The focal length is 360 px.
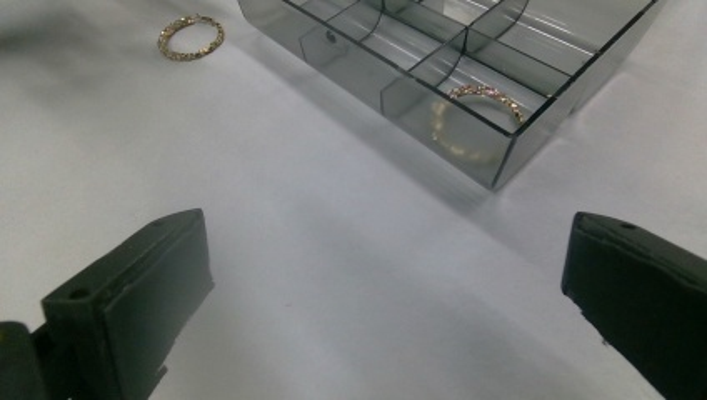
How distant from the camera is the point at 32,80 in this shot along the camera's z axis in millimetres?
232

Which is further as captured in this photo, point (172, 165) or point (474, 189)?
point (172, 165)

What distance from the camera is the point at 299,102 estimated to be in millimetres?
196

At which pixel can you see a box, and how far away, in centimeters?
(467,50), 19.0 centimeters

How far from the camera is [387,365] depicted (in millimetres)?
127

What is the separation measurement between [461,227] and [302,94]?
0.367 ft

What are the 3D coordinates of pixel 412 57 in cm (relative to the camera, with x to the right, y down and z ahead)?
(3.4, -8.0, 20.4)

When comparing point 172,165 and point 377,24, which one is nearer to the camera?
point 172,165

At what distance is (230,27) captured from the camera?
9.35 inches

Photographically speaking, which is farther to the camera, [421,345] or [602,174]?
[602,174]

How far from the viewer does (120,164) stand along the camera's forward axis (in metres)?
0.188

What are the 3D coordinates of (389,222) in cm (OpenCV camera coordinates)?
(1.5, 1.0, 15.5)

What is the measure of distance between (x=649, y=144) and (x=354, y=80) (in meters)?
0.137

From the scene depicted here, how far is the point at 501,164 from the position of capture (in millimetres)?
130

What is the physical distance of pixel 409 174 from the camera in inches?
6.52

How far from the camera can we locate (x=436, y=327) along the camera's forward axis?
13.2 cm

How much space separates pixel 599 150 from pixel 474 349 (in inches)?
4.22

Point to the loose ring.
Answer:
[190, 35]

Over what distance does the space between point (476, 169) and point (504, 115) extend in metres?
0.048
